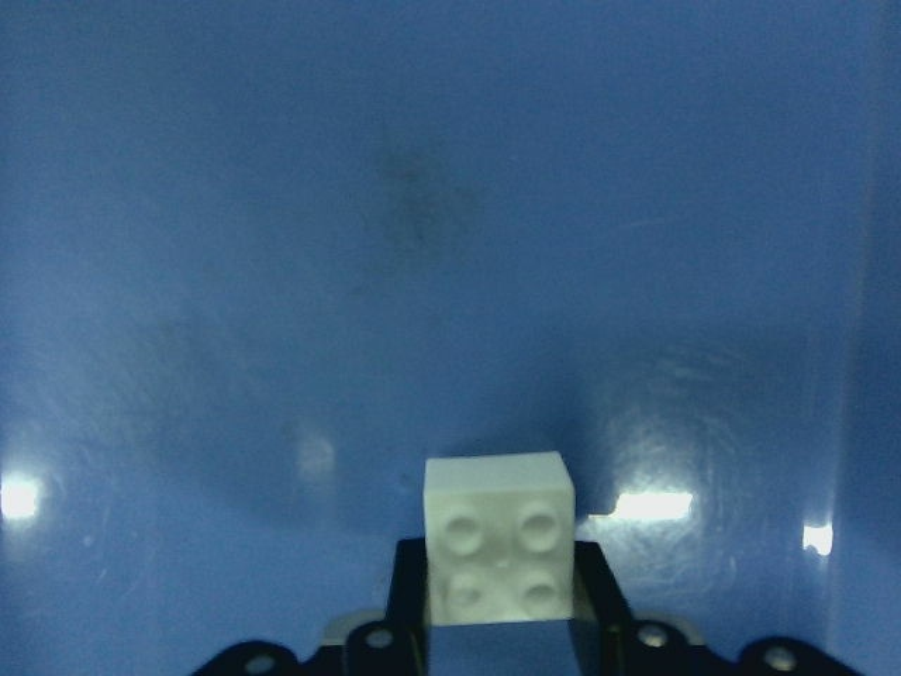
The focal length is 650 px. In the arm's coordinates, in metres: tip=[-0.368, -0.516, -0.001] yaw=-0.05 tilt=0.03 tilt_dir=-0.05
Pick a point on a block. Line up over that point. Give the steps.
Block: at (499, 510)
Spot straight below the gripper: (504, 574)
Gap right in the image ≈ -0.002 m
Gap up in the image ≈ 0.022 m
Image right, in the arm's axes = (cos(yaw), sin(yaw)) = (cos(-0.05), sin(-0.05)) = (0.999, -0.050)
Image up, in the arm's axes = (-sin(yaw), cos(yaw)) = (0.050, 0.999)
Move = gap right × image right + gap up × image up = -0.002 × (0.999, -0.050) + 0.022 × (0.050, 0.999) = (-0.001, 0.022) m
Target = tip + move = (-0.368, -0.516) + (-0.001, 0.022) = (-0.369, -0.494) m
Distance to move = √((-0.001)² + 0.022²) = 0.022 m
Lined up already (within 0.02 m)? 0.022 ≥ 0.02, so no
